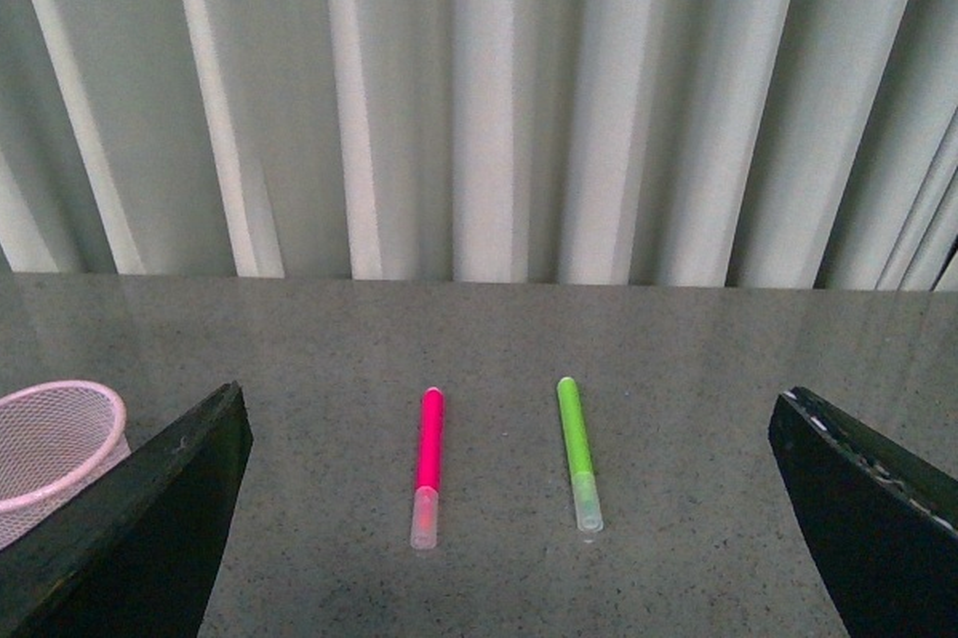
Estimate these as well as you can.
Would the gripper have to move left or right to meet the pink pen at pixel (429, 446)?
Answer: Left.
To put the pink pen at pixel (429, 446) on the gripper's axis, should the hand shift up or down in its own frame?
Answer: Down.
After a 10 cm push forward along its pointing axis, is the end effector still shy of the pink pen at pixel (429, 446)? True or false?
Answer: True.
